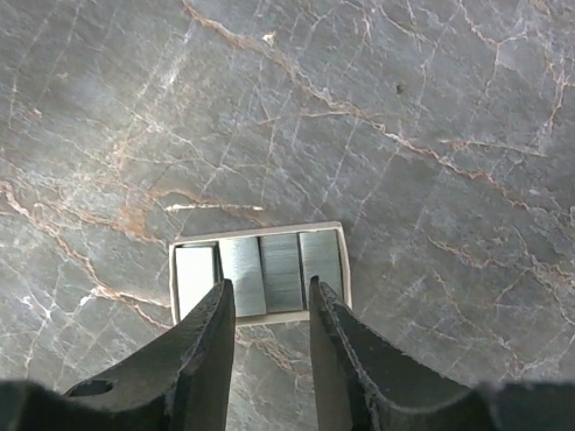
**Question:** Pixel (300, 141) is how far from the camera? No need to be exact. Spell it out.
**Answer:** seventeen centimetres

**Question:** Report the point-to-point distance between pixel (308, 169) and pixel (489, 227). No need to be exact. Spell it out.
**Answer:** seven centimetres

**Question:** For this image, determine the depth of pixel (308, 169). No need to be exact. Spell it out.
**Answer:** seventeen centimetres

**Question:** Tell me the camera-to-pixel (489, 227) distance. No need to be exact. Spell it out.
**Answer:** seventeen centimetres

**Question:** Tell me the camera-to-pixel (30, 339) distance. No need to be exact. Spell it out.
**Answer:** eighteen centimetres

